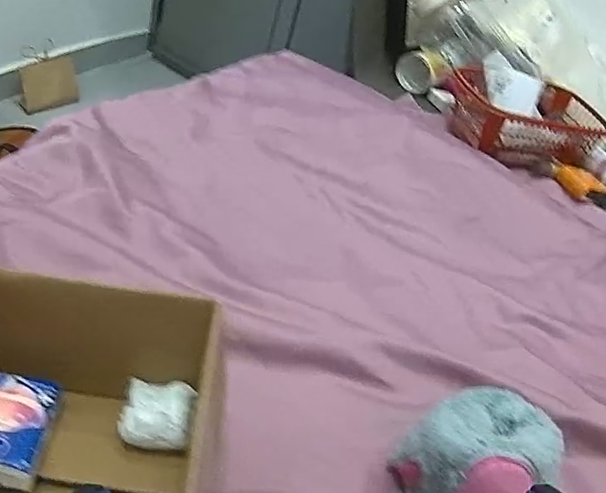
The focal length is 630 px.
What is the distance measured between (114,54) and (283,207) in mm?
1268

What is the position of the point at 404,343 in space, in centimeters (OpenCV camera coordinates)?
(6.8, 6.4, 40.9)

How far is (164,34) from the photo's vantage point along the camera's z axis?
1635 millimetres

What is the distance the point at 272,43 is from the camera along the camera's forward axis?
4.643 feet

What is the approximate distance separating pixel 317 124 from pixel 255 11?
35.28 inches

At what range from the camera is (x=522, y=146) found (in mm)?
700

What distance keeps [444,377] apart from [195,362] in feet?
0.561

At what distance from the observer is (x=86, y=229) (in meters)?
0.458

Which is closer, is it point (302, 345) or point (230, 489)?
point (230, 489)

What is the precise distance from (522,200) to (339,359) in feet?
1.046

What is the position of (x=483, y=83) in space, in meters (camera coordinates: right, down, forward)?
(0.224, -0.210, 0.750)

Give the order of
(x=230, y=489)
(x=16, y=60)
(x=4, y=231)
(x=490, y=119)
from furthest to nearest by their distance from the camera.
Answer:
(x=16, y=60)
(x=490, y=119)
(x=4, y=231)
(x=230, y=489)

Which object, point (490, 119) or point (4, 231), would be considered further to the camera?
point (490, 119)

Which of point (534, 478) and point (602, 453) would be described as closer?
point (534, 478)

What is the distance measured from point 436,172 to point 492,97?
19.3cm

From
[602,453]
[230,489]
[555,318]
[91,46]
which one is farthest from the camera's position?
[91,46]

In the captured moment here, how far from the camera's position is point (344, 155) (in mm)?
600

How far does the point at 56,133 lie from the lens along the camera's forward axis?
0.557 meters

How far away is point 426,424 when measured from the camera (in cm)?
32.3

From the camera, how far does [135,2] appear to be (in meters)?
1.549

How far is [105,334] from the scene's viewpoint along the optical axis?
32.6 centimetres

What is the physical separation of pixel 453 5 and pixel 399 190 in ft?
1.208

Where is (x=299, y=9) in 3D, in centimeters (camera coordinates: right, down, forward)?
(-1.1, -53.2, 133.1)
